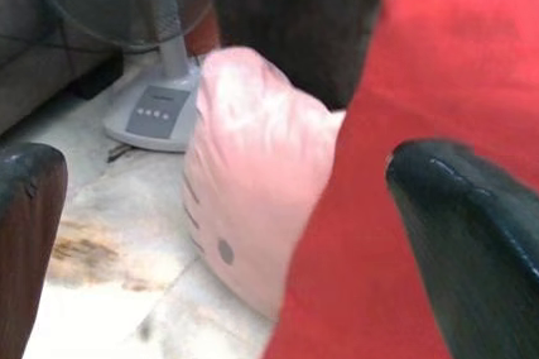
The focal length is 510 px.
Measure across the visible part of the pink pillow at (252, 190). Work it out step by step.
True size ~ 29.4 cm
Edges: (231, 288), (278, 69)
Size in the image = sqrt((278 - 231)**2 + (288 - 69)**2) = 224 px
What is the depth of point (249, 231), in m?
0.598
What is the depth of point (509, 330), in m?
0.067
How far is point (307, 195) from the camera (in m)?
0.528
